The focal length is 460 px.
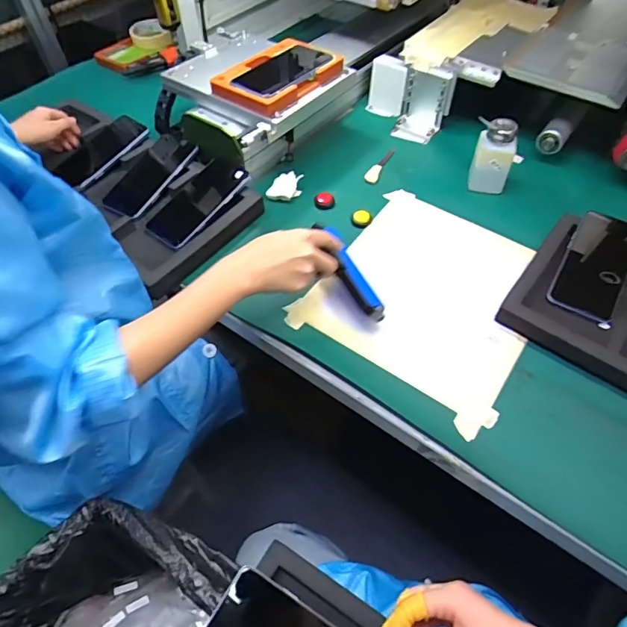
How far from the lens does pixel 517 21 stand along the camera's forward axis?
2.966 feet

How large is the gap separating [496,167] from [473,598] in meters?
0.593

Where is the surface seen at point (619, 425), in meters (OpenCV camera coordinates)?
(0.331, 0.121, 0.494)

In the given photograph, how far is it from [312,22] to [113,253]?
3.483 ft

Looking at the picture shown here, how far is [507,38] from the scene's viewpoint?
33.29 inches

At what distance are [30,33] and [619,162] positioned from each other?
1.301 meters

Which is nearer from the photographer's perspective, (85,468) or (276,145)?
(85,468)

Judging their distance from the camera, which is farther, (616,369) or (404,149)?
(404,149)

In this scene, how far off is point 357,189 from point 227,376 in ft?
1.208

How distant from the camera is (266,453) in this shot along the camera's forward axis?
46.90 inches

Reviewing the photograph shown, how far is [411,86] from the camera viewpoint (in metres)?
0.844

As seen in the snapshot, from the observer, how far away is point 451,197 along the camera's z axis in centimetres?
79.4

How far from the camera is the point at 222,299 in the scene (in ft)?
1.511

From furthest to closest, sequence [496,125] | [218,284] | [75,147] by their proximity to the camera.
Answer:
1. [75,147]
2. [496,125]
3. [218,284]

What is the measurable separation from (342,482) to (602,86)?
98.8 centimetres

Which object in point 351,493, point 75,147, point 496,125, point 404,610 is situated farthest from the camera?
point 351,493

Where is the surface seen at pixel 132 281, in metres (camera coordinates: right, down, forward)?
(-0.215, -0.038, 0.543)

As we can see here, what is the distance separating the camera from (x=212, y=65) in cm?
77.1

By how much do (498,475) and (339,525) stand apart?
0.802 meters

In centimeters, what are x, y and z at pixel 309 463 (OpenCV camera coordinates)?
(-1.0, 38.0, 116.1)

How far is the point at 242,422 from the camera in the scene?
1.198 metres

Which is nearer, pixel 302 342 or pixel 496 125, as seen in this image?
pixel 302 342

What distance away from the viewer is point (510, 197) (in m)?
0.740
